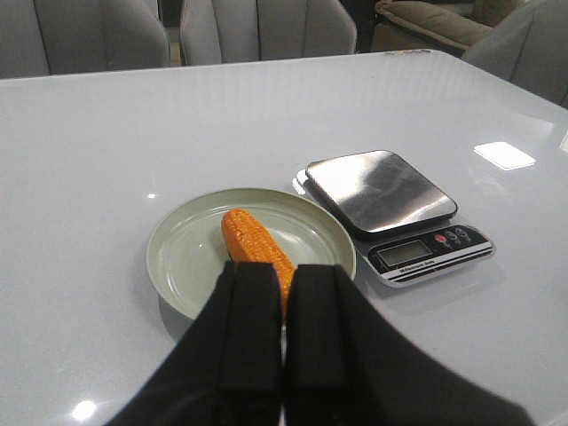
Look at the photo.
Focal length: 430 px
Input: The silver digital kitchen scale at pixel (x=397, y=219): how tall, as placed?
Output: 41 mm.
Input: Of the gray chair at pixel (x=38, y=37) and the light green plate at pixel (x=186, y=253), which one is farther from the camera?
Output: The gray chair.
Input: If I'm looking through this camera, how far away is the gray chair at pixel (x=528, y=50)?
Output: 1045 mm.
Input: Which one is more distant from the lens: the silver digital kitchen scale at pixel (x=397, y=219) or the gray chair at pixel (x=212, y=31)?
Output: The gray chair.
